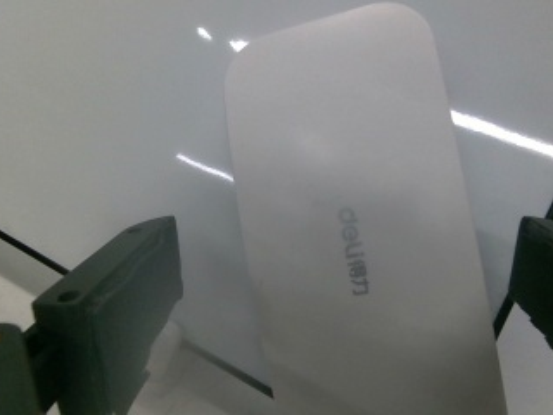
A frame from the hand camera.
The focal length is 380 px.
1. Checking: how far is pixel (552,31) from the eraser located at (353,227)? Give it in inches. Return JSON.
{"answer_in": 3.4}
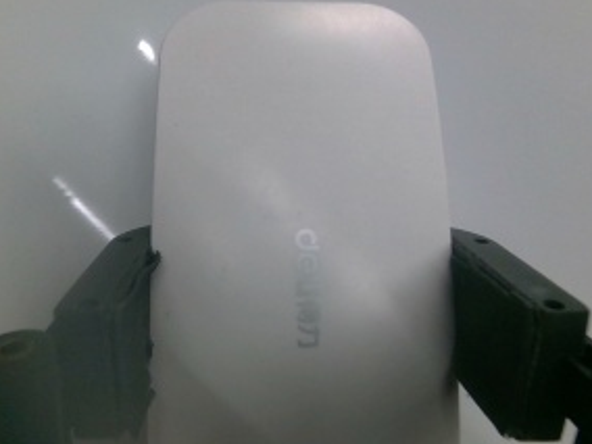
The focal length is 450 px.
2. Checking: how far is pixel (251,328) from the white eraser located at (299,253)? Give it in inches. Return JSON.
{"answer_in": 0.6}
